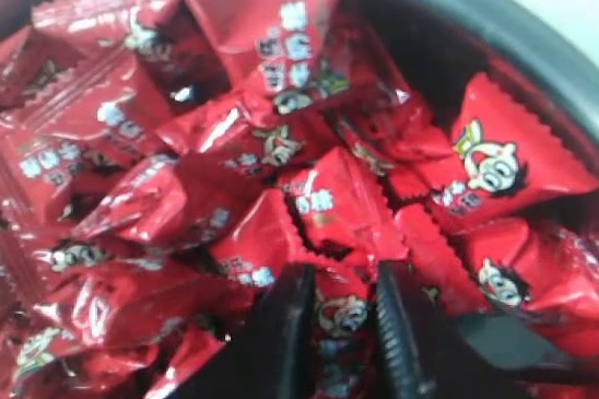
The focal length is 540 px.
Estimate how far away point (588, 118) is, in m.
0.091
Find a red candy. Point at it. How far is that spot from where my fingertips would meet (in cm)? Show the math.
Where the fingertips would meet: pixel (345, 299), depth ≈ 12.0 cm
Red candy: pixel (536, 269), depth ≈ 11.3 cm
Ahead = object depth - fingertip depth = 11.3 - 12.0 = -0.7 cm
Right of the fingertips ≈ 4.0 cm
Down from the fingertips ≈ -0.8 cm
Straight-line distance = sqrt(ahead^2 + right^2 + down^2) = sqrt((-0.7)^2 + 4.0^2 + (-0.8)^2) = 4.1 cm
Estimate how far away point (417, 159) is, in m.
0.115
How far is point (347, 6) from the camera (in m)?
0.097
